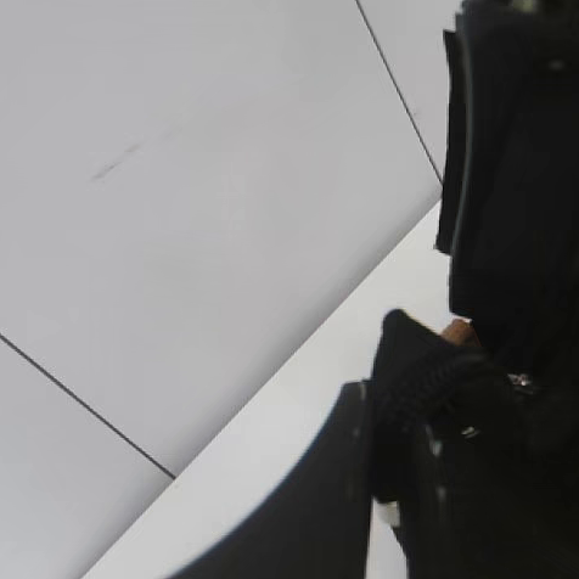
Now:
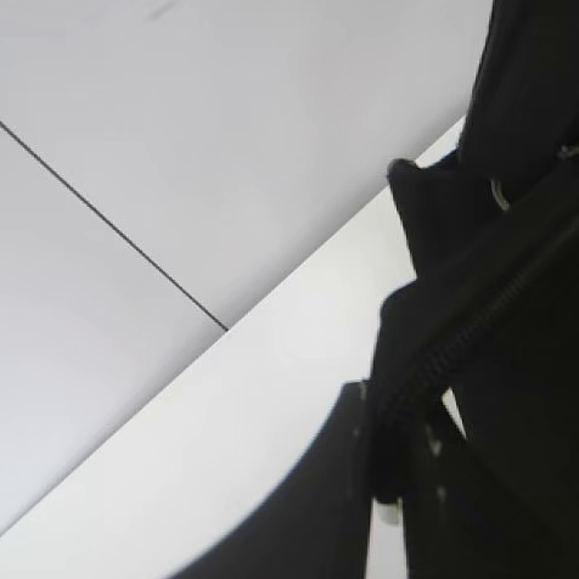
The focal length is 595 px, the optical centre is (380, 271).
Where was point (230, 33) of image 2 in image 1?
[158, 177]
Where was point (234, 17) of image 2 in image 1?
[161, 163]
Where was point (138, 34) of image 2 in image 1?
[66, 185]
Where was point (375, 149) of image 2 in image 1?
[305, 269]
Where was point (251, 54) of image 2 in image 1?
[179, 193]
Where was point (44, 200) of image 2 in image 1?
out of view
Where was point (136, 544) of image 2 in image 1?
out of view
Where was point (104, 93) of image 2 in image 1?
[31, 240]
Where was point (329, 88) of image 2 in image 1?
[256, 218]
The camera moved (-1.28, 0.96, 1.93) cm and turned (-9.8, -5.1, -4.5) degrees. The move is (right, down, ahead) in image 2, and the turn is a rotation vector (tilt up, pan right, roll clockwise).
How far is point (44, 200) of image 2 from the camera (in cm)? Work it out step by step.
Same point in image 1: out of view, so can't triangulate
Estimated depth: about 42.7 cm
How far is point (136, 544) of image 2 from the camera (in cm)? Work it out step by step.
Same point in image 1: out of view, so can't triangulate
Estimated depth: about 39.9 cm
